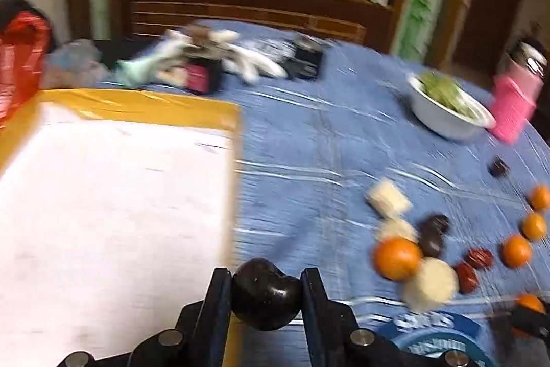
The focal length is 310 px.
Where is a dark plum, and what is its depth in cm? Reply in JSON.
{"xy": [264, 300], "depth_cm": 11.1}
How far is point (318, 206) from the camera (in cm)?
26.8
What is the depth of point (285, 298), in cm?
11.2
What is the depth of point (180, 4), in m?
1.074
